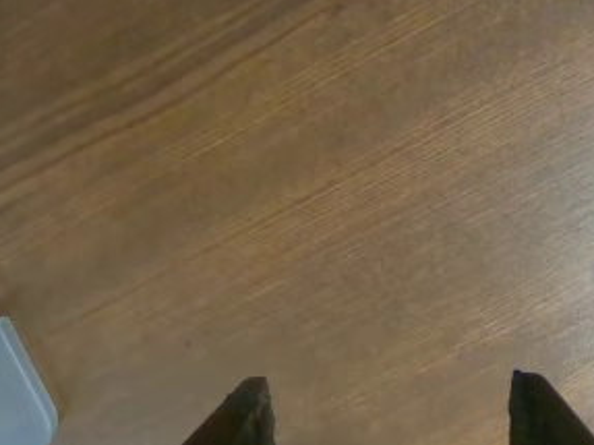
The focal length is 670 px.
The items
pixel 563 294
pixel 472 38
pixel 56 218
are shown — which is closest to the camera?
pixel 472 38

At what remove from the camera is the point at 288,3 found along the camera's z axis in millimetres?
317

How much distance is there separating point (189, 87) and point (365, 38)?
8.9 cm

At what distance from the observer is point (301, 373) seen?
0.358m

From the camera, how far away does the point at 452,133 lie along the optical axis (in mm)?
321

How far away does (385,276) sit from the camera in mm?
341

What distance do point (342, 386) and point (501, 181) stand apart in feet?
0.441

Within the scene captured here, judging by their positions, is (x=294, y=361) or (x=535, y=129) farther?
(x=294, y=361)

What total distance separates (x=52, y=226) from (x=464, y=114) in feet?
0.703

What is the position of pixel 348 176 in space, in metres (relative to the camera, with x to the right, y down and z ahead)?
(0.027, -0.023, 0.332)

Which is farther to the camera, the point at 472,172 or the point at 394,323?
the point at 394,323

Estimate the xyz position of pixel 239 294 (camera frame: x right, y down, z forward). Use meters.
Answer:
(-0.028, 0.036, 0.353)

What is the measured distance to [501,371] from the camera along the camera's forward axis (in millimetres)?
345

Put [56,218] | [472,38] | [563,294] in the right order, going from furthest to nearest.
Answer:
[56,218], [563,294], [472,38]

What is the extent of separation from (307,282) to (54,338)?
0.135 metres

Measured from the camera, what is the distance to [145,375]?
1.211 ft

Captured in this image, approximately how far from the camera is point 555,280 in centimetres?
33.1

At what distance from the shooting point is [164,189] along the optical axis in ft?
1.132

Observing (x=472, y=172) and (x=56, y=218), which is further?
(x=56, y=218)

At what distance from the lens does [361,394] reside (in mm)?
357

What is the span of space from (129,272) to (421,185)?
0.508 feet

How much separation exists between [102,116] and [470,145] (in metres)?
0.182

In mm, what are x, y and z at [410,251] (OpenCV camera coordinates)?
(58, 14, 337)
